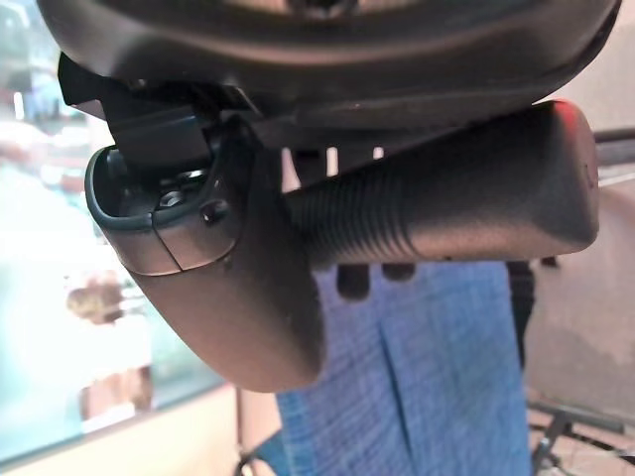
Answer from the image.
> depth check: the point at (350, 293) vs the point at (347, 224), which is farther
The point at (350, 293).
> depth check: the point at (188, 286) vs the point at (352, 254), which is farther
The point at (352, 254).
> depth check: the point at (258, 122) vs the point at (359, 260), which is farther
The point at (359, 260).
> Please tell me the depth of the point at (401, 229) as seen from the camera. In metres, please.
~0.077 m.
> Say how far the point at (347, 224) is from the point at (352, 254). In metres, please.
~0.010 m.
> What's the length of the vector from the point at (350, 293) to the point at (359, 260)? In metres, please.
~0.050 m.
